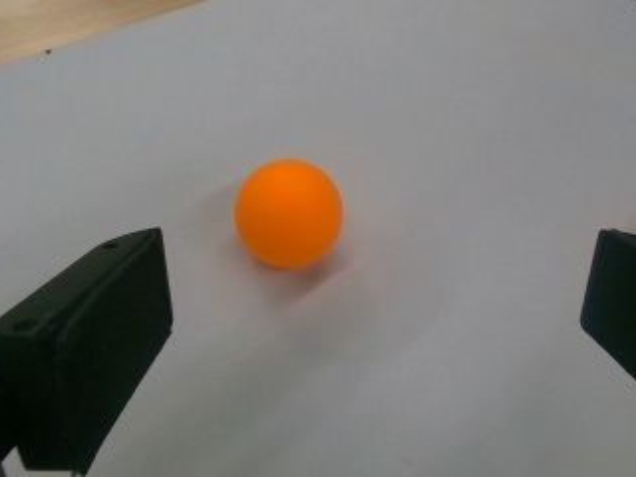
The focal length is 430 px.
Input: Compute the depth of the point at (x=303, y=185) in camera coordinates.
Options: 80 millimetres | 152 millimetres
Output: 152 millimetres
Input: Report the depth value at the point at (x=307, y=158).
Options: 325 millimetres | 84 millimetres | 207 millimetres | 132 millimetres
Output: 207 millimetres
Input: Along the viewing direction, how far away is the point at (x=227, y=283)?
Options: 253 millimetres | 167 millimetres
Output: 167 millimetres
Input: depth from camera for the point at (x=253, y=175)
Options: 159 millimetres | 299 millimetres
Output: 159 millimetres
